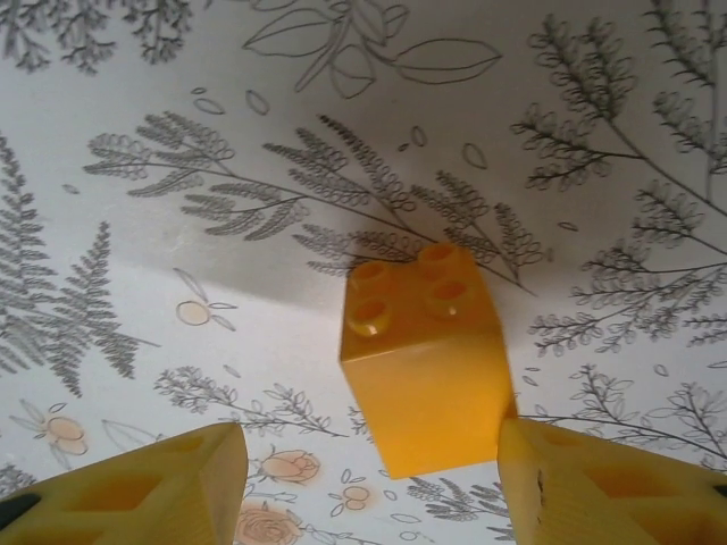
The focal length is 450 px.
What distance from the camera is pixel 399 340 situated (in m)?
0.086

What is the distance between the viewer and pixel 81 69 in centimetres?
8.9

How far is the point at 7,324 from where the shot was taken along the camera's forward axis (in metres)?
0.120

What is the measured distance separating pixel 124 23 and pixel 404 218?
0.069 metres

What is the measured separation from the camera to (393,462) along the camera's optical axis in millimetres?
103

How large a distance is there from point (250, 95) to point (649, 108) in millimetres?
84

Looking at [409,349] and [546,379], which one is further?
[546,379]

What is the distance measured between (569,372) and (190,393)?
0.112 meters

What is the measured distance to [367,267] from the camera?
0.352ft

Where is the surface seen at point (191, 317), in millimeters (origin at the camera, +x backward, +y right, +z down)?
(-119, -47, 12)

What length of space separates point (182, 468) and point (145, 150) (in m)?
0.067

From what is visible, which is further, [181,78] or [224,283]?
[224,283]

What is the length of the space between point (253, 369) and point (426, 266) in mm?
61

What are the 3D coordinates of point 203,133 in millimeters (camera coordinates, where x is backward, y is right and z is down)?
(-95, -35, -30)

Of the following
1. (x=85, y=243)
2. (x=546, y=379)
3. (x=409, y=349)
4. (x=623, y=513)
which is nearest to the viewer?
(x=623, y=513)

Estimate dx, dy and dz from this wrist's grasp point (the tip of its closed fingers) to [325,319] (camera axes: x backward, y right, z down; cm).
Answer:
(-2.6, -1.2, -2.3)

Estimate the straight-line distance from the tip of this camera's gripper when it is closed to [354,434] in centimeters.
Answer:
5.0

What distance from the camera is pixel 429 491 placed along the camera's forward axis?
0.154m

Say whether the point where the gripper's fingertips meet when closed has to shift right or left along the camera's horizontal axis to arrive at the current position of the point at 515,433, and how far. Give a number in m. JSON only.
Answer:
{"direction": "right", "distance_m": 0.027}

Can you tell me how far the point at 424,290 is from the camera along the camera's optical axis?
3.81 inches

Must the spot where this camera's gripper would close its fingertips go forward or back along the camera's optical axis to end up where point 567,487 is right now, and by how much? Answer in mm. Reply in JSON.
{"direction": "back", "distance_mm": 29}

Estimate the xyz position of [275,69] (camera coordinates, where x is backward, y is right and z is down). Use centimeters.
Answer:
(-8.9, -1.8, -4.1)

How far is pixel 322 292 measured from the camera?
0.115 meters

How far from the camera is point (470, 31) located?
86 mm

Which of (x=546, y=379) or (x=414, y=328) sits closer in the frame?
(x=414, y=328)

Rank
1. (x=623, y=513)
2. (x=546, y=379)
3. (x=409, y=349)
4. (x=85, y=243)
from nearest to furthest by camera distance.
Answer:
(x=623, y=513), (x=409, y=349), (x=85, y=243), (x=546, y=379)

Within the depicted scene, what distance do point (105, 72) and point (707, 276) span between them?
0.486 feet
